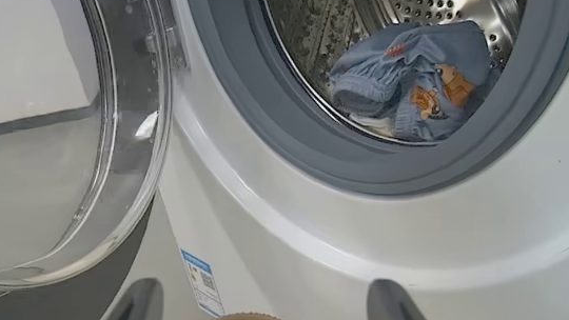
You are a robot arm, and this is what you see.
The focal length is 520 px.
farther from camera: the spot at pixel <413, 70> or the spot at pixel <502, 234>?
the spot at pixel <413, 70>
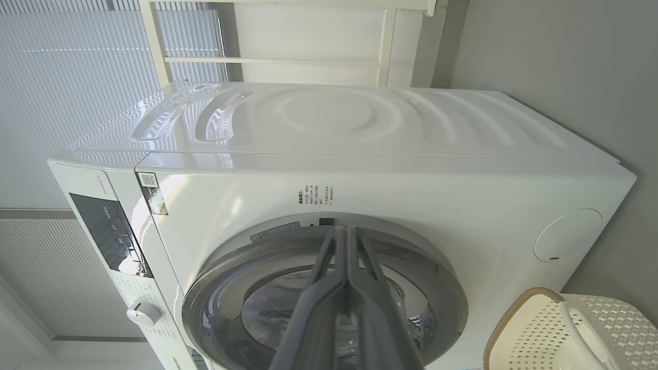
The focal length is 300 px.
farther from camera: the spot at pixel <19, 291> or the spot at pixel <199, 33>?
the spot at pixel <19, 291>
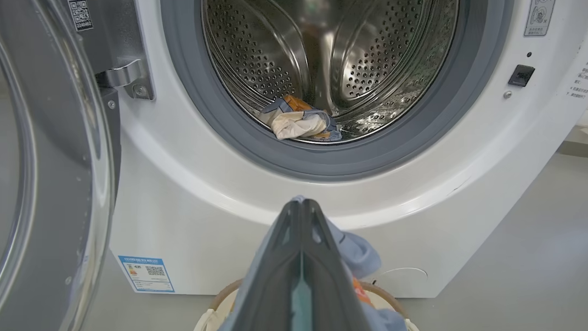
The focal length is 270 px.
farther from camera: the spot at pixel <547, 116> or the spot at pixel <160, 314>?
the spot at pixel <160, 314>
